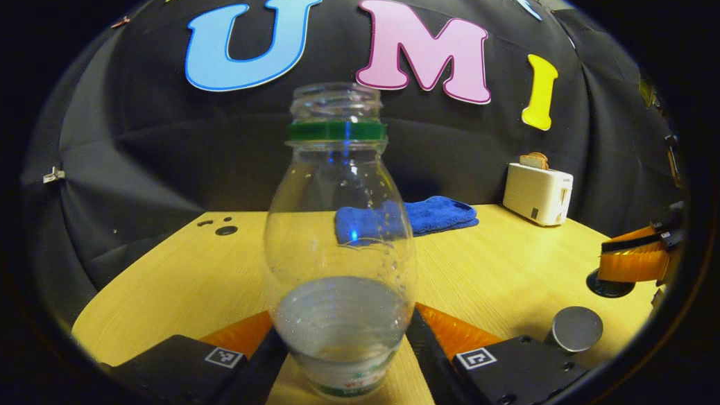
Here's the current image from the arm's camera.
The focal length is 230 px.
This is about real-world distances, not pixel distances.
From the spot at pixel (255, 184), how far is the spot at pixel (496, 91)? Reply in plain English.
The distance is about 69.8 cm.
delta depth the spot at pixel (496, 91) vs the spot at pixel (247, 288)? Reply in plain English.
Looks like 20.8 cm.
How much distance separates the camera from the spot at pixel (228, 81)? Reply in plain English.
34.0 cm.
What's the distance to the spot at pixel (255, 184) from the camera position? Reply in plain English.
That's 47.3 cm.
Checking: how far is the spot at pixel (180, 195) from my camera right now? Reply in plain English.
Roughly 43.9 cm from the viewpoint.
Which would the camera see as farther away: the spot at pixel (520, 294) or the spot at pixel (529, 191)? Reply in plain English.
Looks like the spot at pixel (529, 191).
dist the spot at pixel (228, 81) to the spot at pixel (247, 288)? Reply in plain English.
About 45.1 cm apart.
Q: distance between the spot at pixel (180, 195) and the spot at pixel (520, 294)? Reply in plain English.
That's roughly 75.4 cm.
